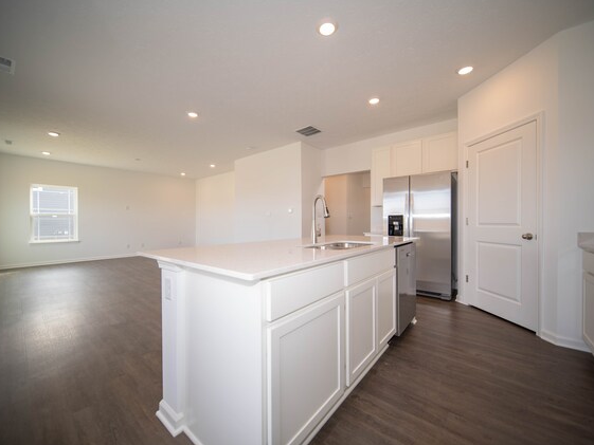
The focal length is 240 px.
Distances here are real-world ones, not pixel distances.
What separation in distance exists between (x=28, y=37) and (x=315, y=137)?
3769mm

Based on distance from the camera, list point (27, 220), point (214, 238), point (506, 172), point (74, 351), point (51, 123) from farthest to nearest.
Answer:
point (214, 238), point (27, 220), point (51, 123), point (506, 172), point (74, 351)

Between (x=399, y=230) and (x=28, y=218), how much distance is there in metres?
8.60

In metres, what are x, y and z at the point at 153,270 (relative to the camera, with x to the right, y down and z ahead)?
(-3.28, 1.09, 5.40)

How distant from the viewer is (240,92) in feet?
9.86

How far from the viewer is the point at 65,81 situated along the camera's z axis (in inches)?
106

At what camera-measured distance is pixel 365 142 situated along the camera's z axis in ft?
16.1

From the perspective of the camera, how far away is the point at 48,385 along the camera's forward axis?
165 cm

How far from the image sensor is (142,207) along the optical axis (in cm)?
780

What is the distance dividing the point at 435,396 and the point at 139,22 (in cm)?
348

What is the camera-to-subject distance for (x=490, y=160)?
2.79m

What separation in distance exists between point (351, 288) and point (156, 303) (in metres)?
2.92

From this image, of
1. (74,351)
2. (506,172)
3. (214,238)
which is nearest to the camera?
(74,351)

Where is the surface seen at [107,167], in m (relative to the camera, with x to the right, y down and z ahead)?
(-5.60, -1.62, 7.02)

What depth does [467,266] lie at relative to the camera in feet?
10.1

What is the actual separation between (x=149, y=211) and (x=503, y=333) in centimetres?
907

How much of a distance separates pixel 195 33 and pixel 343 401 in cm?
301

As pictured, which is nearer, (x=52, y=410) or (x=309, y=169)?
(x=52, y=410)

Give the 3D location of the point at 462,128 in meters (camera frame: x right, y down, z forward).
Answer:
(2.19, -1.24, 3.18)

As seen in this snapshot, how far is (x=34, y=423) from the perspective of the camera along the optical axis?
4.38ft

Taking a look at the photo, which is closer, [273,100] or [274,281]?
[274,281]

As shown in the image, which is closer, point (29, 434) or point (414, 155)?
point (29, 434)

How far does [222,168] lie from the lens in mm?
7383
